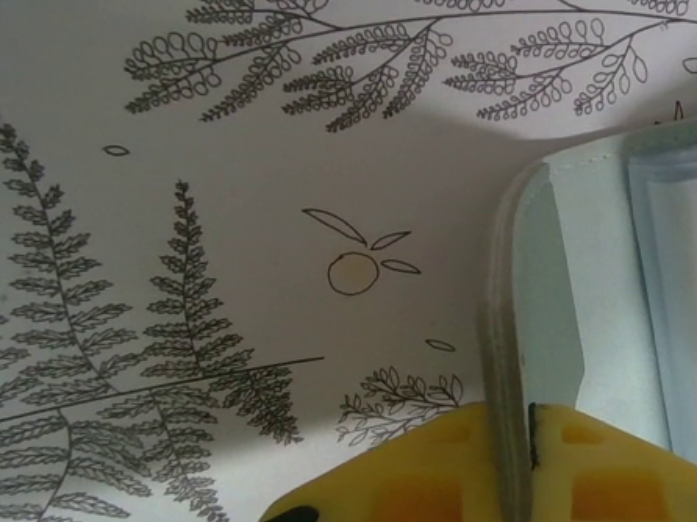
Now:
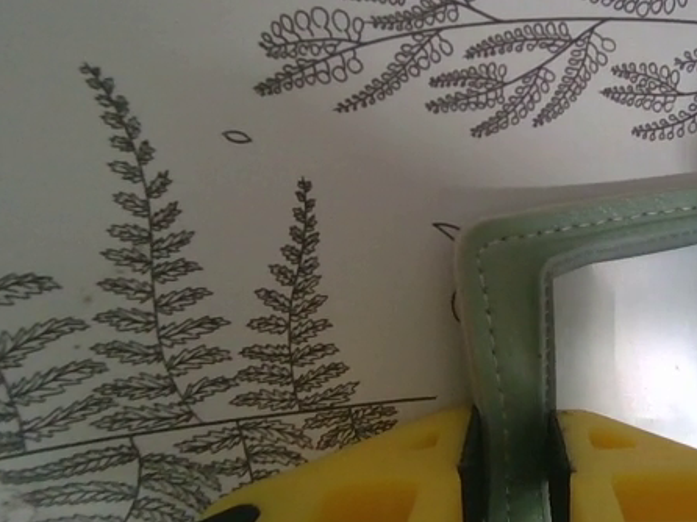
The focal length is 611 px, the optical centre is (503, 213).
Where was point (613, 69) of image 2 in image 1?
[452, 61]
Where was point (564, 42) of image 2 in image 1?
[404, 42]
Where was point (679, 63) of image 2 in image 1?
[515, 49]
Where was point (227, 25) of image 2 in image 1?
[93, 56]
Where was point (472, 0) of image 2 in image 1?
[313, 13]
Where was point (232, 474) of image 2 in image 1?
[151, 433]
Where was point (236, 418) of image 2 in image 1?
[149, 386]
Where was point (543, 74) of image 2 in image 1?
[387, 71]
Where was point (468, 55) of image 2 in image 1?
[315, 61]
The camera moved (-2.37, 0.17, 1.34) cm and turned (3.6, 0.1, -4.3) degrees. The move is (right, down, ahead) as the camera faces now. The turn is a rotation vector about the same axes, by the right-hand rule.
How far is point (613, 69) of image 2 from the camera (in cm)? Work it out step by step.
Match in image 1: (452, 61)
Lens distortion: small
Corrected for the turn = (452, 61) rotated by (-3.6, -0.1, 4.3) degrees = (462, 98)
Parallax in x = 462 - 613 = -151 px
Pixels from centre = 462 - 503 = -41 px
Depth = (focal length * move right - pixels from centre * move ahead) / parallax = (611 * (-2.37) - (-41) * 1.34) / (-151) = (-1448.07 - (-54.94)) / (-151) = -1393.13 / (-151) = 9.2 cm
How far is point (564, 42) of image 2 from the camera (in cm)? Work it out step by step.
Match in image 1: (404, 42)
Lens distortion: small
Corrected for the turn = (404, 42) rotated by (-3.6, -0.1, 4.3) degrees = (416, 76)
Parallax in x = 416 - 564 = -148 px
Pixels from centre = 416 - 503 = -87 px
Depth = (focal length * move right - pixels from centre * move ahead) / parallax = (611 * (-2.37) - (-87) * 1.34) / (-148) = (-1448.07 - (-116.58)) / (-148) = -1331.49 / (-148) = 9.0 cm
